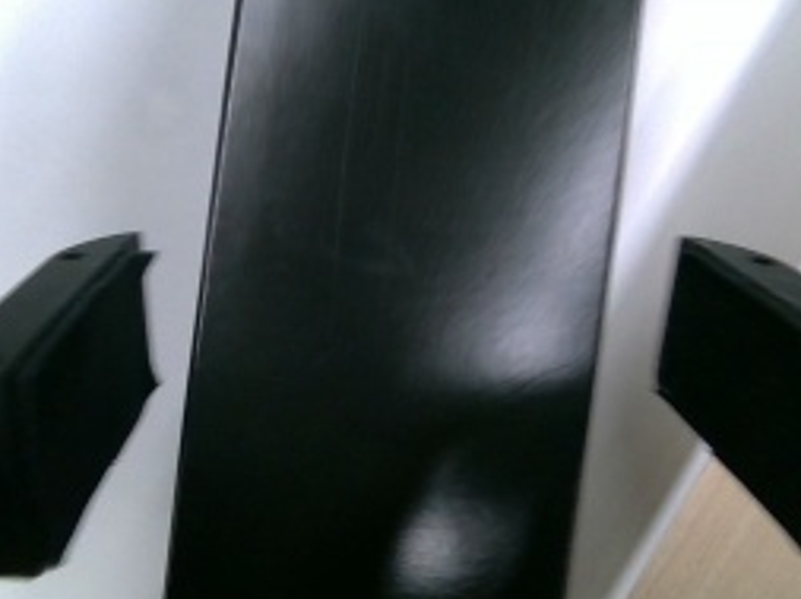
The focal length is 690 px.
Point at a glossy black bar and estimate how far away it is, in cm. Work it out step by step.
Pixel: (387, 404)
Edge pixels: (210, 248), (600, 299)
Apparent size = √((600 - 210)² + (299 - 248)²) = 393 px
Real size ≈ 5.1 cm
Depth = focal length × real size / apparent size = 690 × 5.1 / 393 = 9.0 cm
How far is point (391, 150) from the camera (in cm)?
8.9
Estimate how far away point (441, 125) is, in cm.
8.9
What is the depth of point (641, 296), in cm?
13.5
